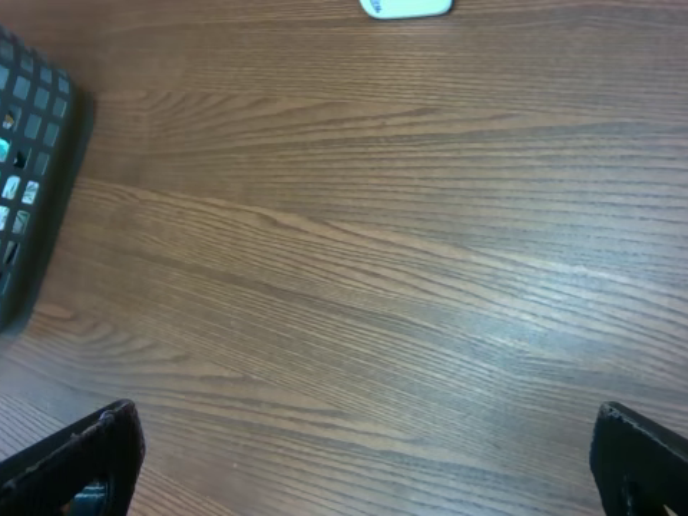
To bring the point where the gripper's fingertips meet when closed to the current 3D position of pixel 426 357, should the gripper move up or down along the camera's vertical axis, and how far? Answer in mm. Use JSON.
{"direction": "down", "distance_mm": 49}

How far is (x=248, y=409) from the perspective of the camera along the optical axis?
0.45 m

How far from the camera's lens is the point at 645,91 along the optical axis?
0.35m

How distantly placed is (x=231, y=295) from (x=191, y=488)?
0.624 ft

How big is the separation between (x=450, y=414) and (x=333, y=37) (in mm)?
385

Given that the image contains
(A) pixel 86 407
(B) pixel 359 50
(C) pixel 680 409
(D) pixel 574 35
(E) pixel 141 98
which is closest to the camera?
(C) pixel 680 409

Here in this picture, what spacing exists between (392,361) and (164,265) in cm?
28.2

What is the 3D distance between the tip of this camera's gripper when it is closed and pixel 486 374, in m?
0.30

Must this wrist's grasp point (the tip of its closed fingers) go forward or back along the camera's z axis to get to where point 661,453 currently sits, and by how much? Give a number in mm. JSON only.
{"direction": "back", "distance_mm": 24}

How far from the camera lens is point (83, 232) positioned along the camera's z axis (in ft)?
1.92

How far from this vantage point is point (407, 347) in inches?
15.49

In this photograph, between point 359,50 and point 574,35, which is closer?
point 574,35

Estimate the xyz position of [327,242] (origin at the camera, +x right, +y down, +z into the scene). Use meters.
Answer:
(-0.015, -0.014, 0.443)

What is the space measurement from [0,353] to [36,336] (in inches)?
2.68

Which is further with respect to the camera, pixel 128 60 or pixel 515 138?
pixel 128 60

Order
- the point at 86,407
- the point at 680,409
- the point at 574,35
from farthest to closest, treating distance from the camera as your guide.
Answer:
the point at 86,407 → the point at 574,35 → the point at 680,409

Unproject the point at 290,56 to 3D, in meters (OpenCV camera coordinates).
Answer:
(-0.057, -0.217, 0.502)

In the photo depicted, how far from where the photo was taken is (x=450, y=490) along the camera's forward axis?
359mm

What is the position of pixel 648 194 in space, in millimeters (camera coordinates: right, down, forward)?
(229, -48, 337)

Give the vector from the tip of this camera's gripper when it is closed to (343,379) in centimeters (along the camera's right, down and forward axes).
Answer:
(-0.4, 7.3, 31.8)

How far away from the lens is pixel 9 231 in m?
0.55

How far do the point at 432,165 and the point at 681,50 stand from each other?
0.21m

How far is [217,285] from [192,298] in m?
0.03

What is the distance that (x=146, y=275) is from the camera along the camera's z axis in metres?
0.53

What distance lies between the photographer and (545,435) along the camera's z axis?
33.9 centimetres

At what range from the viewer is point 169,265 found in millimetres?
520

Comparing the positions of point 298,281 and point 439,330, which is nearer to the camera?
point 439,330
